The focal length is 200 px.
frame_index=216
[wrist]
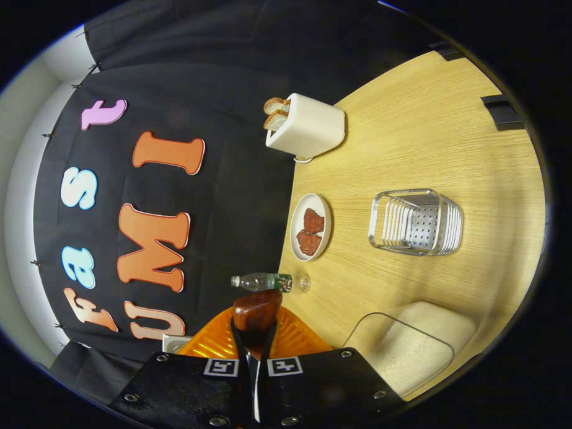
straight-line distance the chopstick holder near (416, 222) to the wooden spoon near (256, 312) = 27.3 cm
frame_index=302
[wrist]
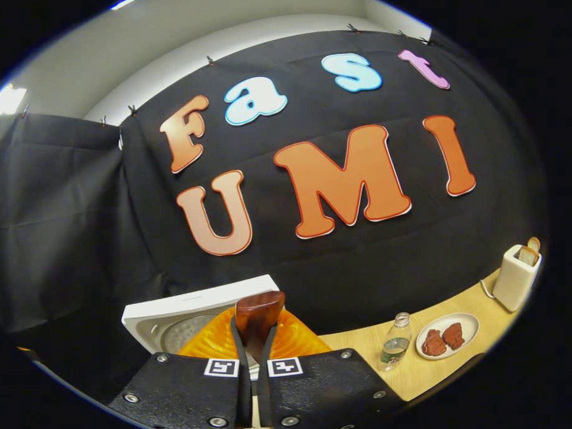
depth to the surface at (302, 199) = 58.3 cm
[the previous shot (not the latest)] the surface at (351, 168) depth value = 44.1 cm
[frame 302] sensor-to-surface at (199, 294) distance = 22.2 cm
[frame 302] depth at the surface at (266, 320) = 9.3 cm
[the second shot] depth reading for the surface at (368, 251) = 56.2 cm
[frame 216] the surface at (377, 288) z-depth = 31.3 cm
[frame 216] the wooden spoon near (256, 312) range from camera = 9.5 cm
